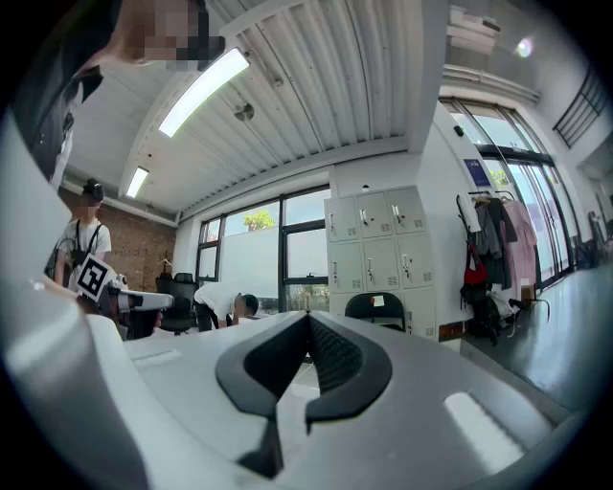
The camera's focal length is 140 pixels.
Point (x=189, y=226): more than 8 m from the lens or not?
No.
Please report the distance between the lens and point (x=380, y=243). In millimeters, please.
Looking through the camera, point (x=380, y=243) is about 1132 mm away.
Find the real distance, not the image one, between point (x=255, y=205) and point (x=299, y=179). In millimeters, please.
A string stretched from point (x=255, y=205) to point (x=299, y=179) would measure 1152 mm.
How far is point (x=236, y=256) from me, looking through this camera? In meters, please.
The camera is separated from point (x=236, y=256) by 2.694 m.
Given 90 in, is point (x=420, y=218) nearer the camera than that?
Yes.
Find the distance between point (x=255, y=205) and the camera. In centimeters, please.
Relative to the camera, point (x=255, y=205) sits at a depth of 280.0 cm.
